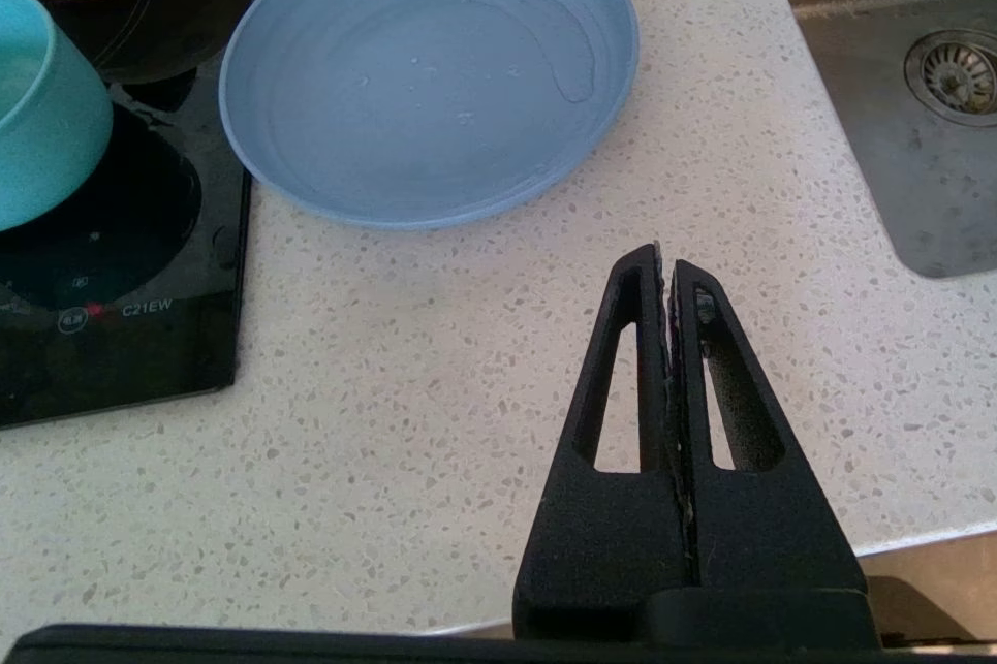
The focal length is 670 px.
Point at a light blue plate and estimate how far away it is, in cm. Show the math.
Position in the image: (433, 53)
Endpoints: (222, 74), (633, 74)
Size in pixels = 633 - 222 = 411 px
Physical size: about 20.2 cm
Distance = focal length * physical size / size in pixels = 670 * 20.2 / 411 = 32.9 cm
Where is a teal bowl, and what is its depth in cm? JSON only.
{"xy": [6, 149], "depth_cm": 28.2}
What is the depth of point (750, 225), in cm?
30.3
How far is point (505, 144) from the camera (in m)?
0.33
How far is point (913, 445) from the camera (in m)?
0.26
